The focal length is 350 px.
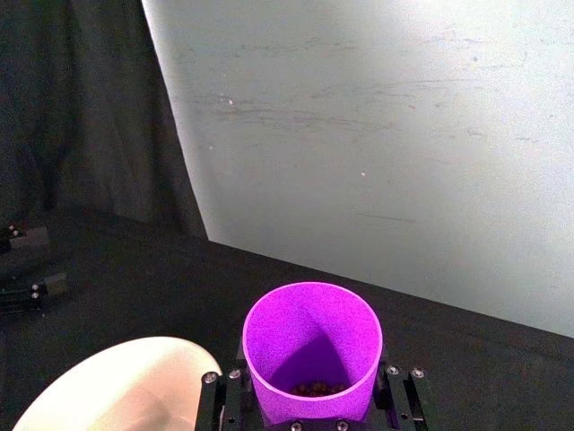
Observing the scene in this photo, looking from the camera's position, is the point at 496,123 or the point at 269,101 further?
the point at 269,101

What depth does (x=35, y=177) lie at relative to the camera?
76.7cm

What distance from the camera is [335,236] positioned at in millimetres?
810

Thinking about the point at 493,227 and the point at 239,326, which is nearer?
the point at 239,326

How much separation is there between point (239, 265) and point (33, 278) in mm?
317

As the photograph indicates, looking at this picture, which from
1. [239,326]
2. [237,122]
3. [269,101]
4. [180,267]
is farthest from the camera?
[237,122]

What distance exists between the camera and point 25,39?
27.59 inches

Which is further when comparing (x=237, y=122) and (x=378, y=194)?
(x=237, y=122)

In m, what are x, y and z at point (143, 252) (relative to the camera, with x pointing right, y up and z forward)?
(-0.230, -0.059, 0.570)

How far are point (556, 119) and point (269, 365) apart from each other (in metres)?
0.583

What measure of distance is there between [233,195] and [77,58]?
0.456 m

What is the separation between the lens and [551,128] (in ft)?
1.728

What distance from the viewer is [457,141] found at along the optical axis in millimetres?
599

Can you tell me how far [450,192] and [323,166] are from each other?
0.256m

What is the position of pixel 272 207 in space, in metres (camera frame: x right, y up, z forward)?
(-0.035, 0.020, 0.875)

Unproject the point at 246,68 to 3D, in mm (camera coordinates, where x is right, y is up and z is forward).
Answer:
(-86, 317, 756)

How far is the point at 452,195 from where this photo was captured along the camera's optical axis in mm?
640

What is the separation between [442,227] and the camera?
0.674 metres

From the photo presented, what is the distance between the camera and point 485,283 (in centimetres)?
67.5

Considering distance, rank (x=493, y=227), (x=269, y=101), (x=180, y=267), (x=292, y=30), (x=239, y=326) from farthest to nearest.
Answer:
(x=269, y=101), (x=292, y=30), (x=493, y=227), (x=180, y=267), (x=239, y=326)

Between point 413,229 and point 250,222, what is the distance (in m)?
0.417

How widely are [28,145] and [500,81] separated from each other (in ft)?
2.966

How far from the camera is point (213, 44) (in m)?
0.776
